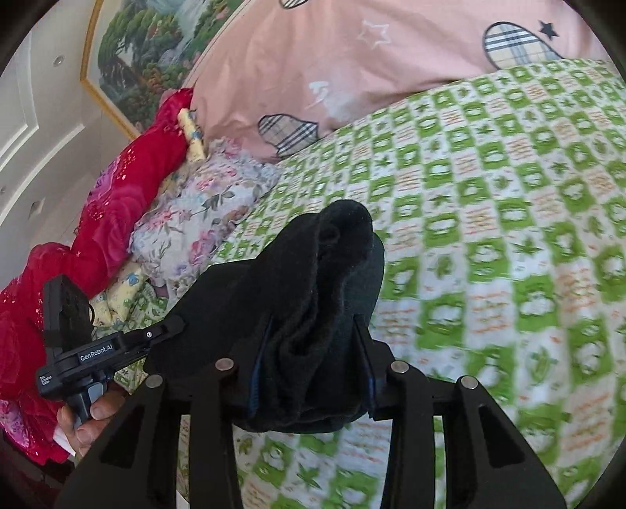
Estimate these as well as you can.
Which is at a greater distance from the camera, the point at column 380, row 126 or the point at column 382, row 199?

the point at column 380, row 126

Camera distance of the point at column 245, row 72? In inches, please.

16.2 in

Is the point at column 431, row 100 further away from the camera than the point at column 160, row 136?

nope

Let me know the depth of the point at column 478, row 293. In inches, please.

6.0 in

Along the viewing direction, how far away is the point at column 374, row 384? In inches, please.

2.7 in

